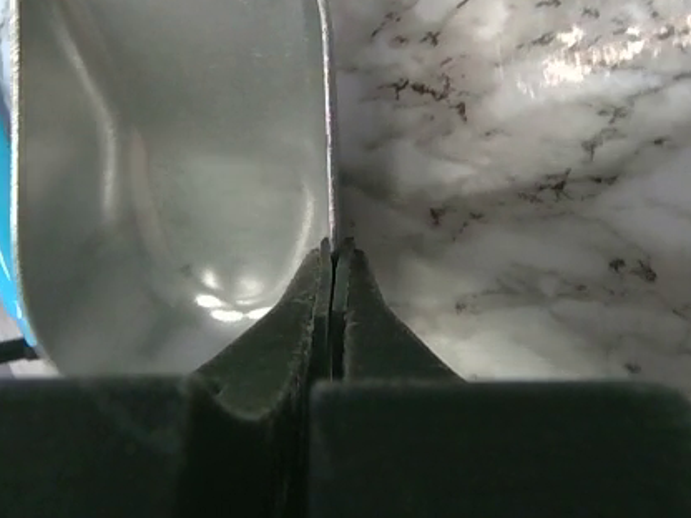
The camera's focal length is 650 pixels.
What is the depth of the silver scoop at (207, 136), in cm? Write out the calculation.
True span: about 6.6 cm
Edges: (15, 140), (330, 135)
Span in pixels = sqrt((330 - 15)^2 + (140 - 135)^2) = 315 px
Depth = focal length * true span / span in pixels = 650 * 6.6 / 315 = 13.6 cm
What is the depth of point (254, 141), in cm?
15.5
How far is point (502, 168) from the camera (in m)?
0.128
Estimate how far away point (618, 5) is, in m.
0.102
